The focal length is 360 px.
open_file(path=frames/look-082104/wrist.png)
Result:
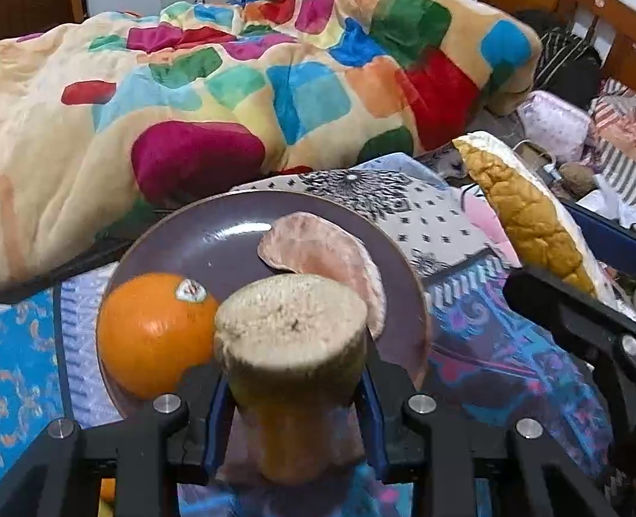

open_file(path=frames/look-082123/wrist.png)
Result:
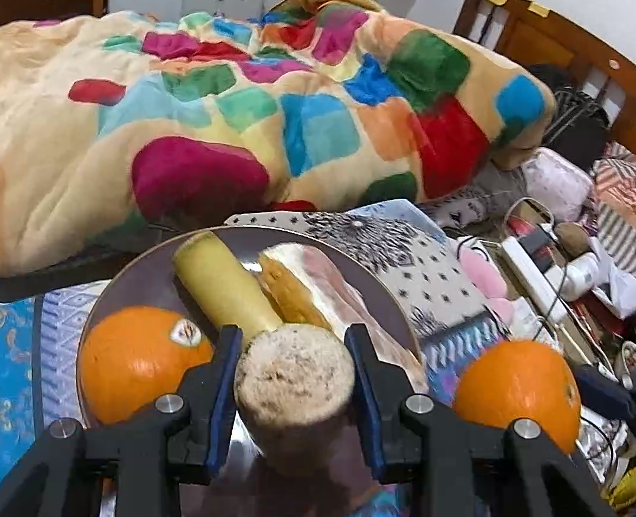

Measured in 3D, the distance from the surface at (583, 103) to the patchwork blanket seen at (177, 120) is 108 centimeters.
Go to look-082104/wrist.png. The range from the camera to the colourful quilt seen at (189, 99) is 42 centimeters.
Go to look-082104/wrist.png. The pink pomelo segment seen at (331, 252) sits 22 centimeters from the camera.
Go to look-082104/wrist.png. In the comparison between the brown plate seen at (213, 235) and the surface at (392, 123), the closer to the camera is the brown plate seen at (213, 235).
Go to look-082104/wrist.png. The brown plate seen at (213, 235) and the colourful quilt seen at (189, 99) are 28 centimeters apart.
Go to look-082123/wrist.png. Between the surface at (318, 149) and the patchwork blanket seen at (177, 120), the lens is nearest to the patchwork blanket seen at (177, 120).
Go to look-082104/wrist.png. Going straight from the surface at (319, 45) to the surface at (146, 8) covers 139 centimeters.
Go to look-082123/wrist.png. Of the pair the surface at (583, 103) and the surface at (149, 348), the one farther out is the surface at (583, 103).
